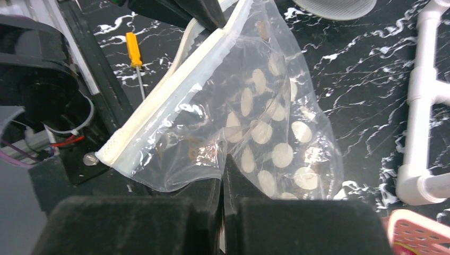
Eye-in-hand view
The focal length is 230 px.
Operator: Locate the zipper with one point.
Robot: (x=170, y=88)
